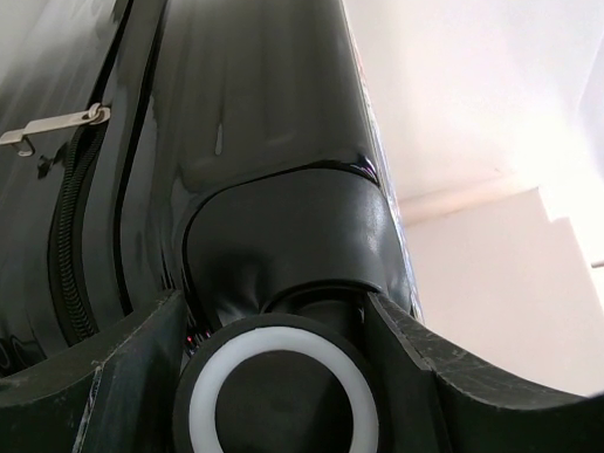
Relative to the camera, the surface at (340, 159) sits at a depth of 15.5 centimeters.
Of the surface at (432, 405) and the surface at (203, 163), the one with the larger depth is the surface at (203, 163).
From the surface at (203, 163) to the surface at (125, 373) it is 9.6 centimeters.
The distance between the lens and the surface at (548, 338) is 85.3 centimeters.
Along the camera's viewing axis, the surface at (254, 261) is 14.4 centimeters out.
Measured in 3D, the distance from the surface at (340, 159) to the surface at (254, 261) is 4.5 centimeters.
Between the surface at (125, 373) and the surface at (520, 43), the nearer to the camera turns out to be the surface at (125, 373).
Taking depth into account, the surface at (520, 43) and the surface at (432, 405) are 69.4 centimeters apart.
